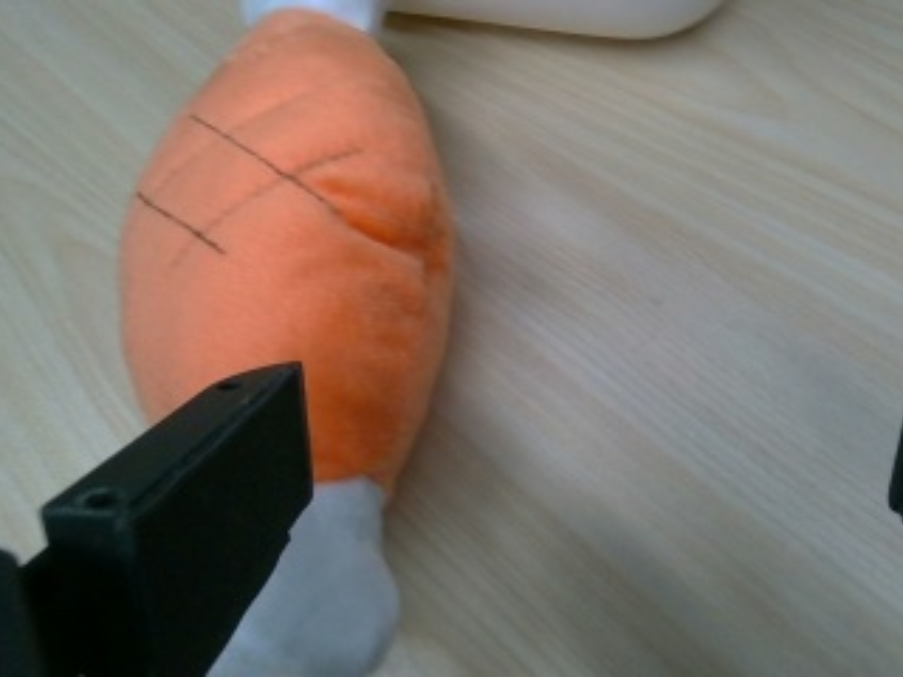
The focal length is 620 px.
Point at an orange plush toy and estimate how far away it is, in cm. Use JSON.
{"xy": [286, 232], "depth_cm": 11.8}
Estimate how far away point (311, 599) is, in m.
0.091
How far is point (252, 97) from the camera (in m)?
0.134
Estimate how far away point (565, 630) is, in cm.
13.0
